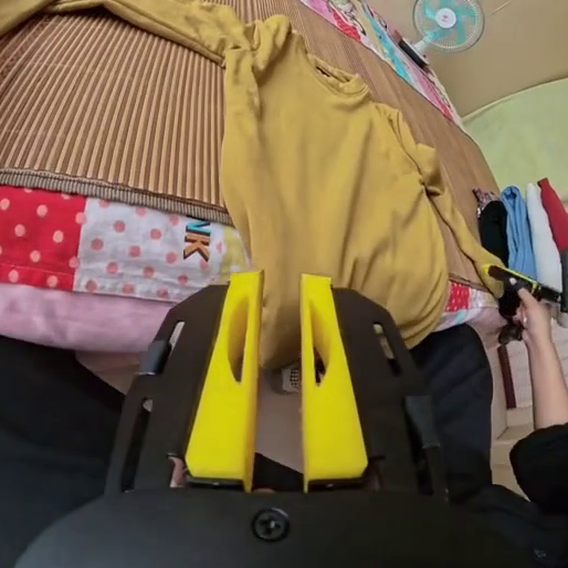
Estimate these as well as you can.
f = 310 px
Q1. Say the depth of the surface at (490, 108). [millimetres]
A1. It's roughly 1696 millimetres from the lens.

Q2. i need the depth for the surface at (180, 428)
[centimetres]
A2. Around 6.8 centimetres.

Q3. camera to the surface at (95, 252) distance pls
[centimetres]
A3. The depth is 18.7 centimetres.

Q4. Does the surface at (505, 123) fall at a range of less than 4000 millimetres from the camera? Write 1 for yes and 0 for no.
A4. 1

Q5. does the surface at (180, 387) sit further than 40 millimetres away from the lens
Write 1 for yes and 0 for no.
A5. 1

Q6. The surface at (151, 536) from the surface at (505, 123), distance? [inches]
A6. That's roughly 97.4 inches.

